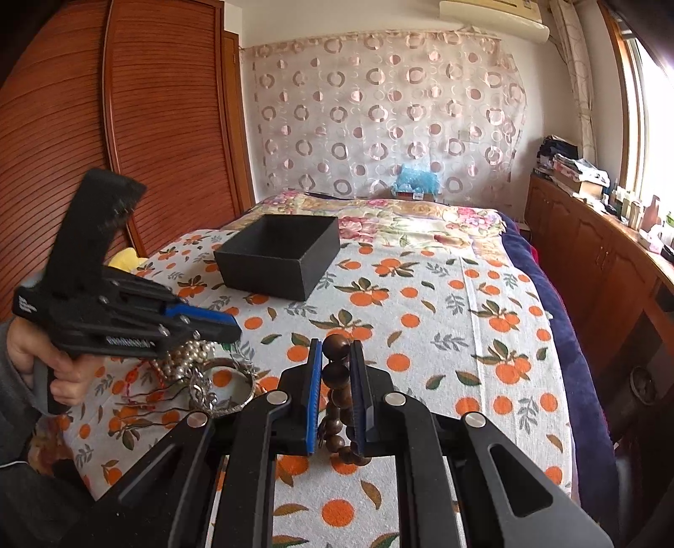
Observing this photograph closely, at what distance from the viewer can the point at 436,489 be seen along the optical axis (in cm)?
4.0

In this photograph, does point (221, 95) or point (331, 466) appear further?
point (221, 95)

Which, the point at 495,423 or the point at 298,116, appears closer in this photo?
the point at 495,423

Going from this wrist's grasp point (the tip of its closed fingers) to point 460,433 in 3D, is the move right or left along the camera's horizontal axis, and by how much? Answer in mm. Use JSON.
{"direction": "right", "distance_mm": 36}

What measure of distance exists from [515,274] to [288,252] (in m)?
0.348

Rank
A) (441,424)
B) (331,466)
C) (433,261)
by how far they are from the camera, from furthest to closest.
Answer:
(433,261) → (331,466) → (441,424)

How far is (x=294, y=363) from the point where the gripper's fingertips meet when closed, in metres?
0.114

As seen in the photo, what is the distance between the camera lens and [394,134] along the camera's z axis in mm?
1769

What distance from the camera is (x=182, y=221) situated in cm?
103.7

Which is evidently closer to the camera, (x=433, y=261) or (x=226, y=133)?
(x=433, y=261)

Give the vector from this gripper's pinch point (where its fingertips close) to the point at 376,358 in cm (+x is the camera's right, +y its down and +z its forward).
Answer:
(3.6, 3.1, 9.9)

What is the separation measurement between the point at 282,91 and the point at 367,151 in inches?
36.88

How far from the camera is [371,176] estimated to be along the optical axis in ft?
6.625

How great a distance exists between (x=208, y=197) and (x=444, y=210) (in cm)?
125.4

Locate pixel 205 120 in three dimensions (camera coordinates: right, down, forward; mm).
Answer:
(-660, -830, 999)

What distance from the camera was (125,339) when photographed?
0.336 ft

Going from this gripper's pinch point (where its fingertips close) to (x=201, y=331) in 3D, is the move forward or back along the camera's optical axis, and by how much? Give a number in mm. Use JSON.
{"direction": "forward", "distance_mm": 36}

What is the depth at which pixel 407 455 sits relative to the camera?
0.170 ft

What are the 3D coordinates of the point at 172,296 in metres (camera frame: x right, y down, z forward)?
(-0.133, 0.010, 0.182)

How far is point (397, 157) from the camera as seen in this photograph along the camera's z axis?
6.172 ft

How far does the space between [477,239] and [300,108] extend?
1761 millimetres

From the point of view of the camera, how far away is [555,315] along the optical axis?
59.2cm

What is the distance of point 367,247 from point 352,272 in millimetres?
69

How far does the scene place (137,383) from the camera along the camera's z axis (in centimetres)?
20.3

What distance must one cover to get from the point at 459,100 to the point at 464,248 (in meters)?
1.384

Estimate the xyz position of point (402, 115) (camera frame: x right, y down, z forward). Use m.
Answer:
(0.522, -1.313, 1.660)

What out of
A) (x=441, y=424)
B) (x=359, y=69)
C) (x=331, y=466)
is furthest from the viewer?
(x=359, y=69)
